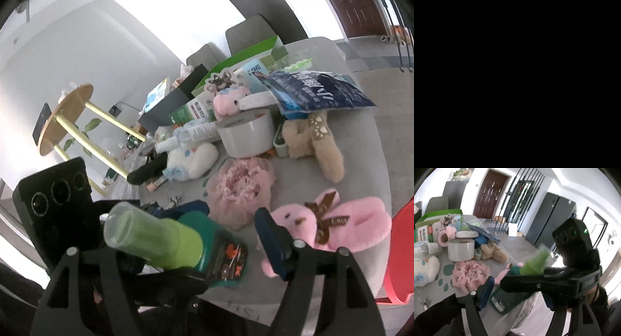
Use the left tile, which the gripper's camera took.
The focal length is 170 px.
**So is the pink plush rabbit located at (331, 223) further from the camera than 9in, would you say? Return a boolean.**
False

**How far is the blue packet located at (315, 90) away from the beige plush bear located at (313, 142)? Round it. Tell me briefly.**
Just about 3in.

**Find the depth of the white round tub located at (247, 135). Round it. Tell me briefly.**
I'd estimate 8in.

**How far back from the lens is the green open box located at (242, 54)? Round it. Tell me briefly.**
About 18in from the camera.

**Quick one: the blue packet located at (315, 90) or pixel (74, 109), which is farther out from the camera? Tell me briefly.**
Pixel (74, 109) is the more distant one.

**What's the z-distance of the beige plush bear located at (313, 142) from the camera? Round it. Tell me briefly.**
Close to 6in.

